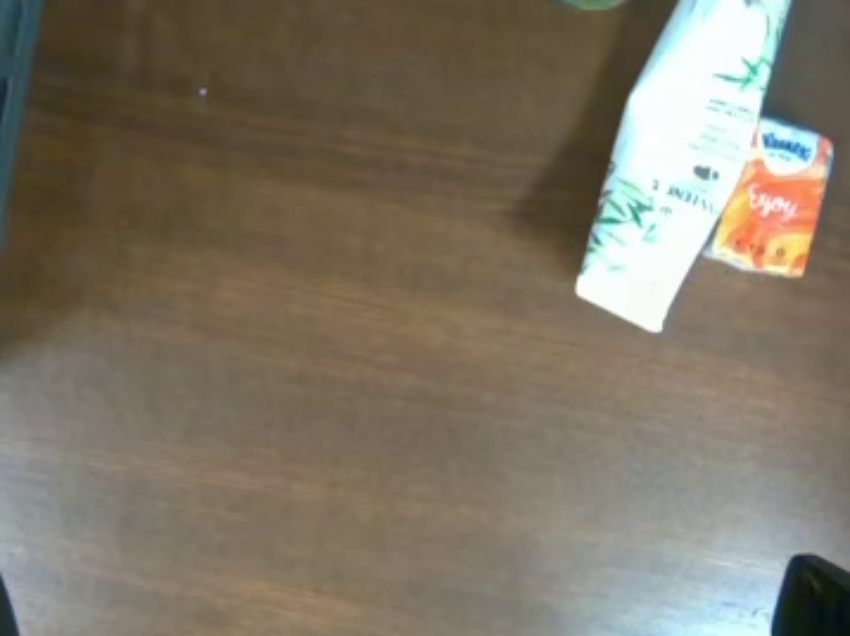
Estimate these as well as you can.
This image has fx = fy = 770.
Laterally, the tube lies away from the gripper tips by 15.0 cm right.
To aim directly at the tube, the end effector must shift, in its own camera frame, up.
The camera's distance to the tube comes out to 38.5 cm.
